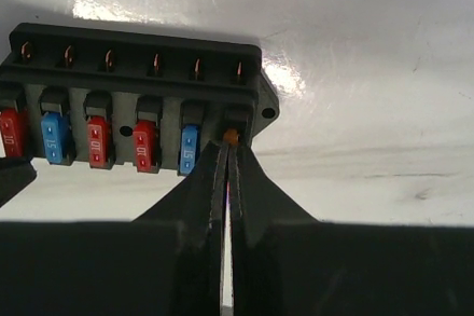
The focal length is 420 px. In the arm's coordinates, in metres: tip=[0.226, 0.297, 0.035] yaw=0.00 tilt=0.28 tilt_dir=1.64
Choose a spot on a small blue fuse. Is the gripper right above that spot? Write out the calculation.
Small blue fuse: pixel (54, 123)
Going straight down, the gripper lands at: (224, 95)
Gap right in the image ≈ -0.055 m
Gap up in the image ≈ 0.013 m (measured in the arm's xy plane; from this camera angle, the point appears below the landing spot)
Image right, in the arm's axes = (cos(yaw), sin(yaw)) = (cos(0.00), sin(0.00)) = (1.000, 0.000)
Image up, in the arm's axes = (-sin(yaw), cos(yaw)) = (0.000, 1.000)
Move = gap right × image right + gap up × image up = -0.055 × (1.000, 0.000) + 0.013 × (0.000, 1.000) = (-0.055, 0.013) m
Goal = tip + move = (0.226, 0.297) + (-0.055, 0.013) = (0.171, 0.310) m
Length of the move = √((-0.055)² + 0.013²) = 0.057 m
Lined up (within 0.02 m)? 0.057 ≥ 0.02, so no
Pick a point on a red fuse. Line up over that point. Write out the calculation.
Red fuse: pixel (11, 120)
Going straight down, the gripper lands at: (224, 95)
Gap right in the image ≈ -0.070 m
Gap up in the image ≈ 0.014 m (measured in the arm's xy plane; from this camera angle, the point appears below the landing spot)
Image right, in the arm's axes = (cos(yaw), sin(yaw)) = (cos(0.00), sin(0.00)) = (1.000, 0.000)
Image up, in the arm's axes = (-sin(yaw), cos(yaw)) = (0.000, 1.000)
Move = gap right × image right + gap up × image up = -0.070 × (1.000, 0.000) + 0.014 × (0.000, 1.000) = (-0.070, 0.014) m
Goal = tip + move = (0.226, 0.297) + (-0.070, 0.014) = (0.156, 0.311) m
Length of the move = √((-0.070)² + 0.014²) = 0.071 m
Lined up to begin with (within 0.02 m)? 0.071 ≥ 0.02, so no
